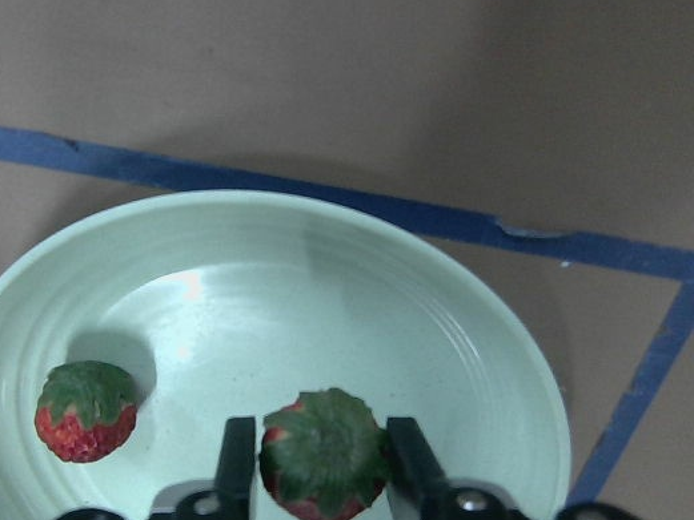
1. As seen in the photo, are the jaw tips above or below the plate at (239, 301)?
The jaw tips appear below the plate at (239, 301) in the photo.
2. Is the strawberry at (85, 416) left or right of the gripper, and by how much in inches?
About 2.7 inches to the left, I think.
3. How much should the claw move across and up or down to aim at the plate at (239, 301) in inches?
Move 1.0 inches to the left and 1.3 inches up to align with the plate.
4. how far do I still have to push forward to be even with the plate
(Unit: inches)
Roughly 1.5 inches.
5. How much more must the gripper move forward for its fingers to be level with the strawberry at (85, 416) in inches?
Around 1.0 inches forward.
